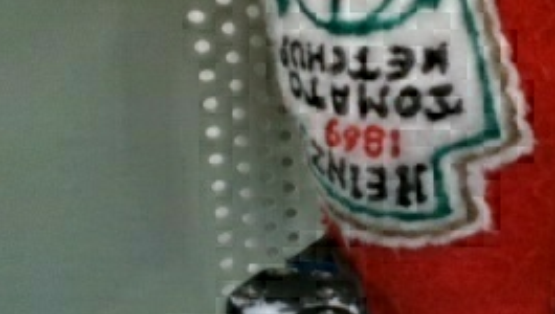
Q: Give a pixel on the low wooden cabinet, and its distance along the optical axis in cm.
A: can't see any low wooden cabinet
Q: Need to know the nearer one: the spot at pixel [407, 310] or the spot at pixel [447, 82].
A: the spot at pixel [447, 82]
Q: The spot at pixel [348, 1] from the ketchup at [514, 155], distance?
A: approximately 4.3 centimetres
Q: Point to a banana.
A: banana not visible
